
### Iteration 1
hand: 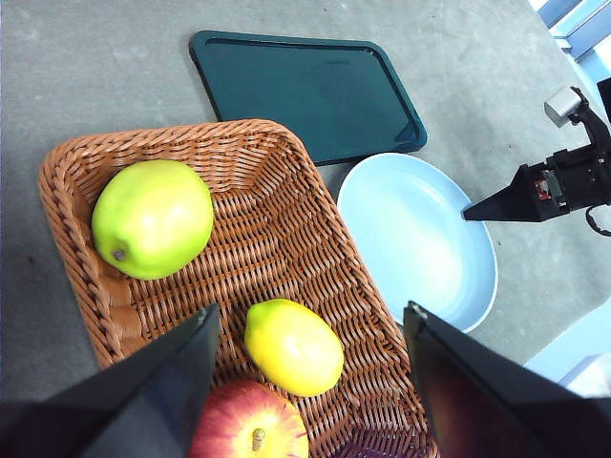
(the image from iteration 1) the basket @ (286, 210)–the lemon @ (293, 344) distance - 13 centimetres
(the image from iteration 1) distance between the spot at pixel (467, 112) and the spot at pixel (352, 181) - 30 centimetres

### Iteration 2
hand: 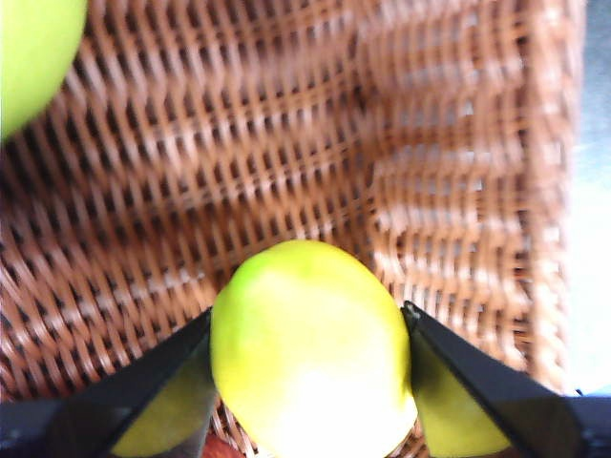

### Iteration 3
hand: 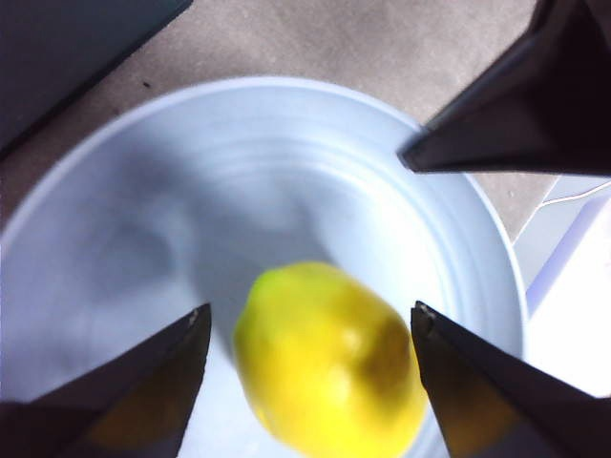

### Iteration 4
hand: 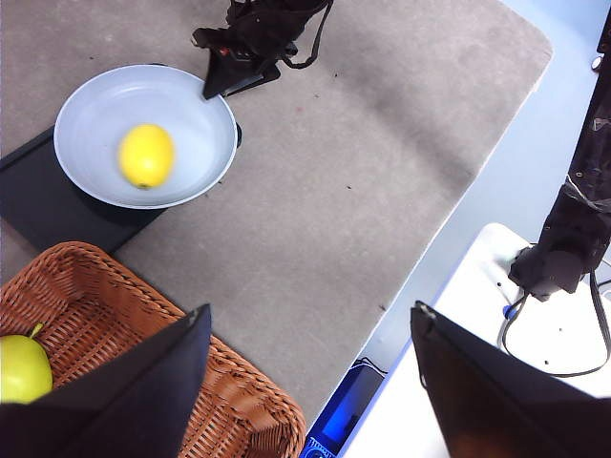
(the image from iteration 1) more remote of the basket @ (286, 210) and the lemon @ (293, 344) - The basket
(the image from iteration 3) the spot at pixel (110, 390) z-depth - 8 centimetres
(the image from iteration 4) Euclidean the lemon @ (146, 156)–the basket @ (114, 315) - 18 centimetres
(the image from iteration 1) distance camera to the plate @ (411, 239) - 47 centimetres
